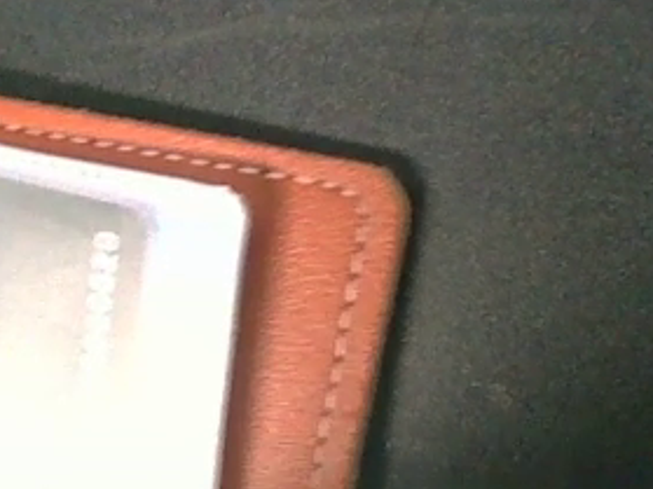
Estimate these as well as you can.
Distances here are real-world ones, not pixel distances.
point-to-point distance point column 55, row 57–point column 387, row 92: 1.7 inches
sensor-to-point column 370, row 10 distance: 3.9 inches
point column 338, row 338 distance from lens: 3.9 inches
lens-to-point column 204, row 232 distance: 3.9 inches
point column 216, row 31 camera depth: 4.1 inches
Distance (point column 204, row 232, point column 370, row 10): 1.1 inches
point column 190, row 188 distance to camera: 3.9 inches
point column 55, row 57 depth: 4.5 inches
